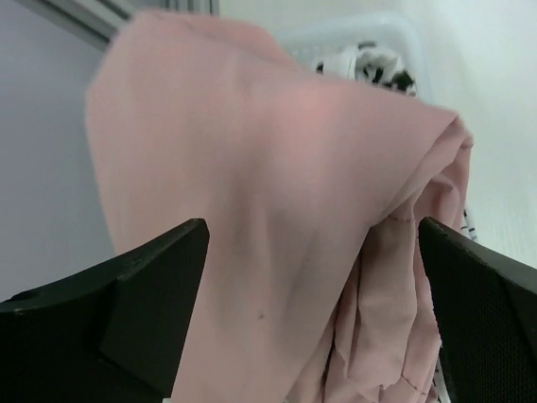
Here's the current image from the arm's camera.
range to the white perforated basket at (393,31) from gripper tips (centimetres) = 24.0
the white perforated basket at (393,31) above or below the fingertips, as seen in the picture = above
